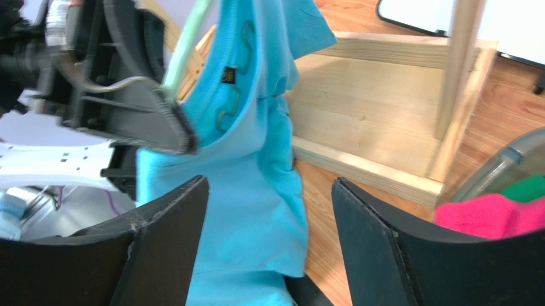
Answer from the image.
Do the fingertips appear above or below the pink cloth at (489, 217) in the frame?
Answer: above
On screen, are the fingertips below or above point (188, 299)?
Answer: above
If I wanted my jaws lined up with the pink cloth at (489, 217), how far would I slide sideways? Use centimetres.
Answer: right by 18.3 cm
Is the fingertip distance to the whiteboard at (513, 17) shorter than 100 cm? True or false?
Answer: true
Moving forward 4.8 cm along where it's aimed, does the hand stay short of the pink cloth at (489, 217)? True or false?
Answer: false
